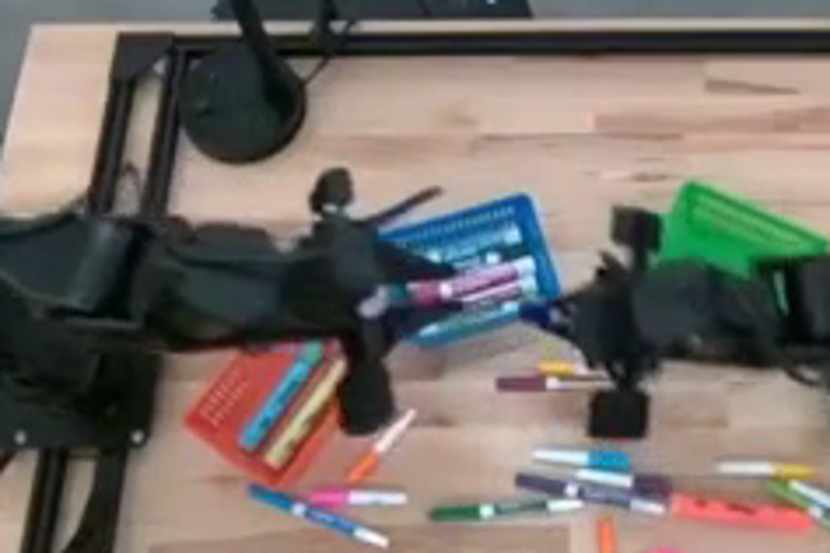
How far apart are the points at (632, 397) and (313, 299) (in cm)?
27.7
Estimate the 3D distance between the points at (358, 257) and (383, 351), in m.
0.086
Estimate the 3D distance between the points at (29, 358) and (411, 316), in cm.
33.0
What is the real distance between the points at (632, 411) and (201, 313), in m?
0.356
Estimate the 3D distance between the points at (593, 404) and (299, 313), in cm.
25.3
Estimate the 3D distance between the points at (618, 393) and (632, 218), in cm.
13.7
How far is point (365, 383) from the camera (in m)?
0.738
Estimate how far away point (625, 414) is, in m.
0.867
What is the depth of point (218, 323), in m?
0.677
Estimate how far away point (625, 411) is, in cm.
86.7
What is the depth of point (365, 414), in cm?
73.5
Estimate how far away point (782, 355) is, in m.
0.782
